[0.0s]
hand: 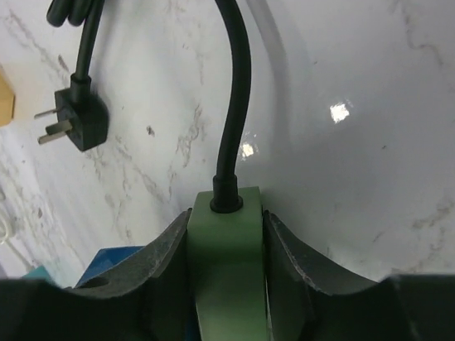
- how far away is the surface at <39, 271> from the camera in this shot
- 484 millimetres
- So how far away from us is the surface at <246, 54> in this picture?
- 116 millimetres
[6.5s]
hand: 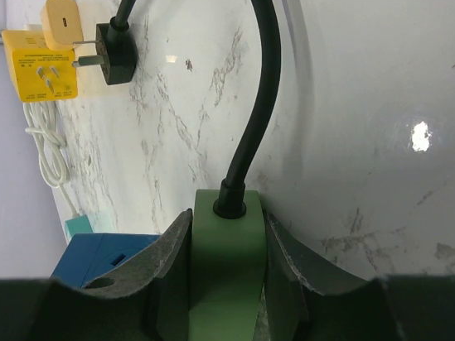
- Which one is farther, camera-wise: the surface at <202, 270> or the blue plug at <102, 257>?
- the blue plug at <102, 257>
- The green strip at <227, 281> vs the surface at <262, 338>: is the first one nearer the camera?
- yes
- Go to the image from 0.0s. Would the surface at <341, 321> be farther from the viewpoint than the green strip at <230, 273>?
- no
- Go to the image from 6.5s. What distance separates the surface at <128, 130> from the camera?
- 278 millimetres
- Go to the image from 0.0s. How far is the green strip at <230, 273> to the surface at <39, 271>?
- 475 millimetres
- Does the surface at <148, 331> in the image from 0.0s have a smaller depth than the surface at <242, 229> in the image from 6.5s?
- yes
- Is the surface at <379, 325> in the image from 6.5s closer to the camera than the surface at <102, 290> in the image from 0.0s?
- yes
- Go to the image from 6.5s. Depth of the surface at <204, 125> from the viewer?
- 179 millimetres
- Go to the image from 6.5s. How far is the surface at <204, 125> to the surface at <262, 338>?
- 123 millimetres
